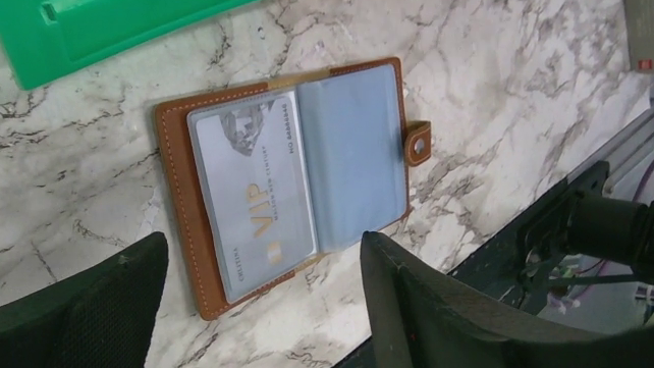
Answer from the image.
Physically speaking, which is wider, the card holder @ column 363, row 144 or the grey credit card? Answer: the card holder
Is the grey credit card on the right-hand or left-hand side of the card holder @ column 363, row 144 in this picture? Answer: left
